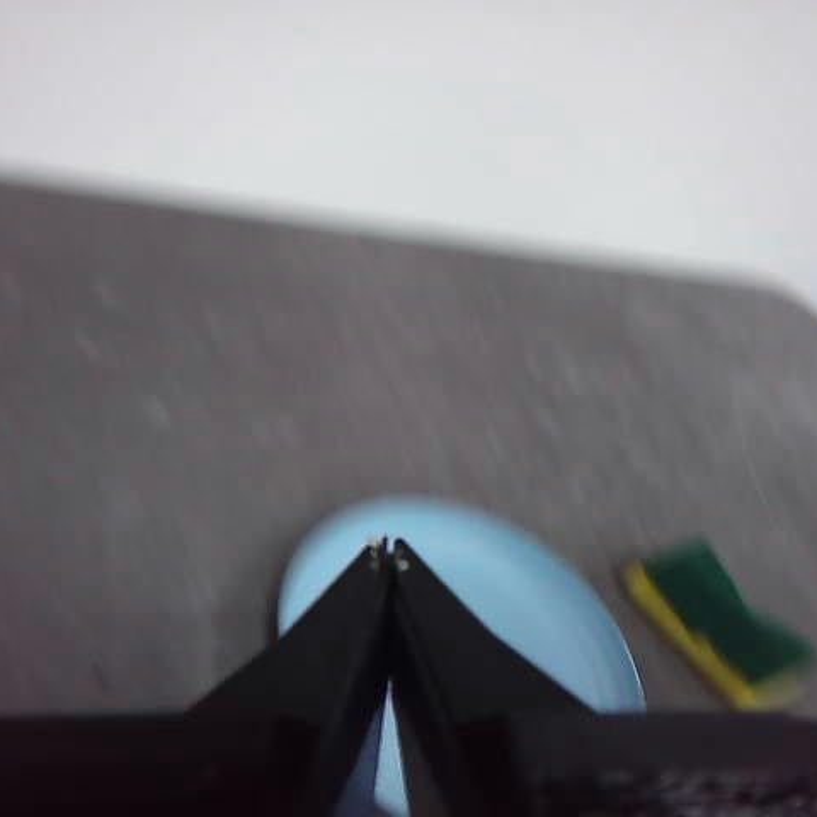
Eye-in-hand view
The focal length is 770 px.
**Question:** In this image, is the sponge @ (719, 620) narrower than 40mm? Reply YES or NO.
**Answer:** NO

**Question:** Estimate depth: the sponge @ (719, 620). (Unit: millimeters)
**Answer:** about 484mm

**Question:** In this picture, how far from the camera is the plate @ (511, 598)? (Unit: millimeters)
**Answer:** about 463mm

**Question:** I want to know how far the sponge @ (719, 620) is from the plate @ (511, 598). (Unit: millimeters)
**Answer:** about 135mm

